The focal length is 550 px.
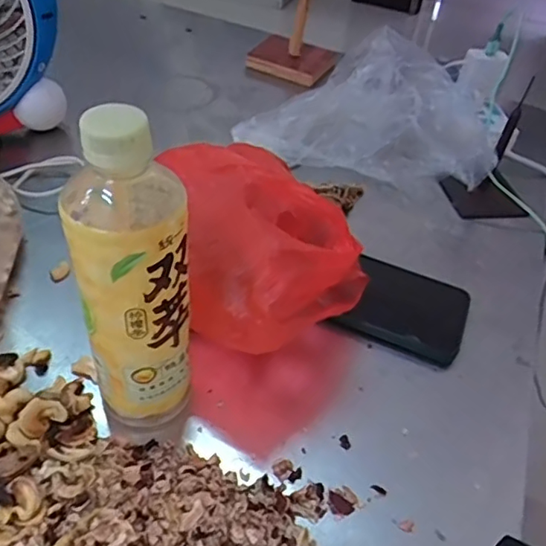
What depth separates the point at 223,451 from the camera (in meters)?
0.373

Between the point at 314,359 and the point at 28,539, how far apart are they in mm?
231

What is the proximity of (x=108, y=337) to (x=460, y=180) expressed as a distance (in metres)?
0.460

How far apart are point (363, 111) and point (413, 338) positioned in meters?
0.304

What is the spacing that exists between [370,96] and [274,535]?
0.480 meters

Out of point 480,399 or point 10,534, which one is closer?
point 10,534

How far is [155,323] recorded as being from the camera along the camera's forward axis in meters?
0.304

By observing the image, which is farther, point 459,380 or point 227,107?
point 227,107

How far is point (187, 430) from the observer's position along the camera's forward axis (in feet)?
1.260

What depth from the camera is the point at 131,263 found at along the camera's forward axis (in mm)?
268

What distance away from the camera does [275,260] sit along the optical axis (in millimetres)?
334

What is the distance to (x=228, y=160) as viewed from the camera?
1.341 ft

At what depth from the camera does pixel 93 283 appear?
280 mm

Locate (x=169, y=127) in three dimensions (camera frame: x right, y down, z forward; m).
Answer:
(-0.144, -0.202, 0.770)

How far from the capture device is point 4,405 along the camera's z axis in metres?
0.359

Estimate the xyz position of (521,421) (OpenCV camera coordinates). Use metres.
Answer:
(0.188, 0.112, 0.419)

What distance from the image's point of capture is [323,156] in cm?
60.7

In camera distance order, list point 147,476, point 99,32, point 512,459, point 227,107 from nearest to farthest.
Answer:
1. point 147,476
2. point 512,459
3. point 227,107
4. point 99,32

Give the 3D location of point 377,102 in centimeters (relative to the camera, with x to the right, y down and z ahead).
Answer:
(11.9, -19.5, 63.3)

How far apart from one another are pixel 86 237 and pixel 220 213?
0.130 metres

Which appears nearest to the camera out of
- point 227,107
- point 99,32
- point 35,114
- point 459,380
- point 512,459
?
point 512,459

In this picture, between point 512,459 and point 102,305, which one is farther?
point 512,459

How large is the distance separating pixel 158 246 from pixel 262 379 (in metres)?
0.208
